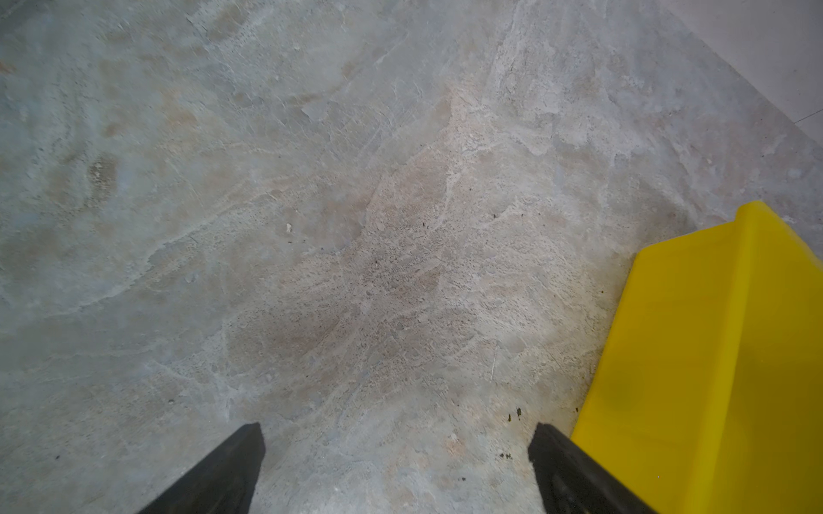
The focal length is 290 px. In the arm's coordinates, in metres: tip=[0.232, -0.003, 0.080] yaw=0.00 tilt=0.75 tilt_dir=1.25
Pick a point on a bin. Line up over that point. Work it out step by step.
Bin: at (713, 356)
Where the gripper would land: (362, 395)
Gap right in the image ~ 0.171 m
Gap up in the image ~ 0.020 m
Image right, in the arm's axes = (cos(yaw), sin(yaw)) = (cos(0.00), sin(0.00)) = (1.000, 0.000)
Image up, in the arm's axes = (-sin(yaw), cos(yaw)) = (0.000, 1.000)
Move = gap right * image right + gap up * image up = 0.171 * (1.000, 0.000) + 0.020 * (0.000, 1.000) = (0.171, 0.020) m
Target = tip + move = (0.232, -0.003) + (0.171, 0.020) = (0.403, 0.017) m
Length of the move = sqrt(0.171**2 + 0.020**2) = 0.172 m
Lined up before moving (within 0.02 m)? 0.172 >= 0.02, so no
